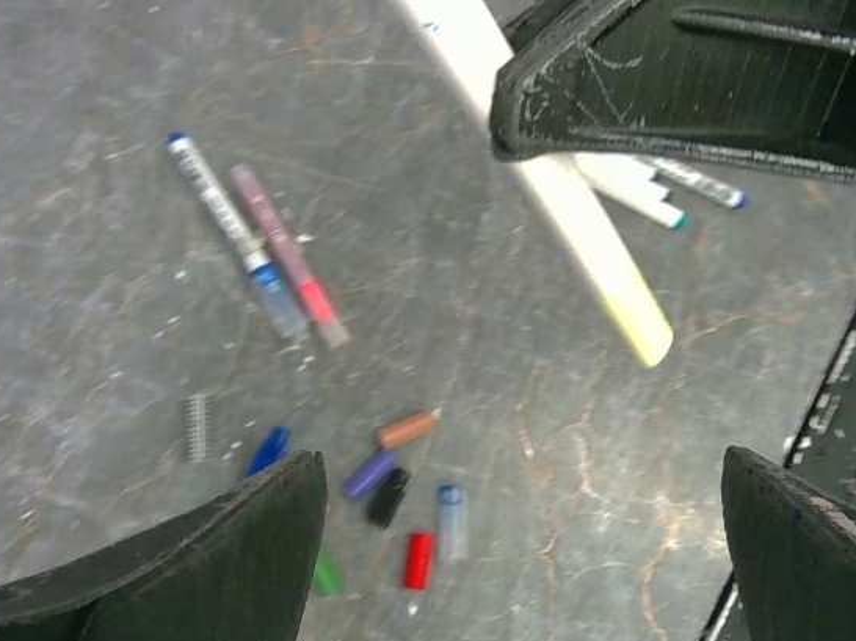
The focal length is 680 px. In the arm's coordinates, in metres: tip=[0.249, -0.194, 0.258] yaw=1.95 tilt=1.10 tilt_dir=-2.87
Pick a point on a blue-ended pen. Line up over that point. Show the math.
Blue-ended pen: at (286, 314)
Where the gripper would land: (434, 500)
Error right in the picture ≈ -0.087 m
Error up in the picture ≈ 0.104 m
Picture right, in the arm's axes = (cos(yaw), sin(yaw)) = (cos(1.95), sin(1.95)) = (-0.370, 0.929)
Picture up, in the arm's axes = (-sin(yaw), cos(yaw)) = (-0.929, -0.370)
Move = error right × picture right + error up × picture up = -0.087 × (-0.370, 0.929) + 0.104 × (-0.929, -0.370) = (-0.064, -0.119) m
Target = tip + move = (0.249, -0.194) + (-0.064, -0.119) = (0.185, -0.313) m
Length of the move = √((-0.064)² + (-0.119)²) = 0.135 m
Lined up before moving (within 0.02 m)? 0.135 ≥ 0.02, so no
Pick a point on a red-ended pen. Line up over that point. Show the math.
Red-ended pen: at (253, 191)
Where the gripper would land: (434, 500)
Error right in the picture ≈ -0.108 m
Error up in the picture ≈ 0.173 m
Picture right, in the arm's axes = (cos(yaw), sin(yaw)) = (cos(1.95), sin(1.95)) = (-0.370, 0.929)
Picture up, in the arm's axes = (-sin(yaw), cos(yaw)) = (-0.929, -0.370)
Move = error right × picture right + error up × picture up = -0.108 × (-0.370, 0.929) + 0.173 × (-0.929, -0.370) = (-0.121, -0.164) m
Target = tip + move = (0.249, -0.194) + (-0.121, -0.164) = (0.128, -0.358) m
Length of the move = √((-0.121)² + (-0.164)²) = 0.204 m
Lined up before moving (within 0.02 m)? 0.204 ≥ 0.02, so no
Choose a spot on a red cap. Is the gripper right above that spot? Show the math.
Red cap: at (419, 541)
Where the gripper would land: (434, 500)
Error right in the picture ≈ -0.009 m
Error up in the picture ≈ -0.022 m
Picture right, in the arm's axes = (cos(yaw), sin(yaw)) = (cos(1.95), sin(1.95)) = (-0.370, 0.929)
Picture up, in the arm's axes = (-sin(yaw), cos(yaw)) = (-0.929, -0.370)
Move = error right × picture right + error up × picture up = -0.009 × (-0.370, 0.929) + (-0.022) × (-0.929, -0.370) = (0.024, 0.000) m
Target = tip + move = (0.249, -0.194) + (0.024, 0.000) = (0.273, -0.194) m
Length of the move = √(0.024² + 0.000²) = 0.024 m
Lined up (within 0.02 m)? 0.024 ≥ 0.02, so no
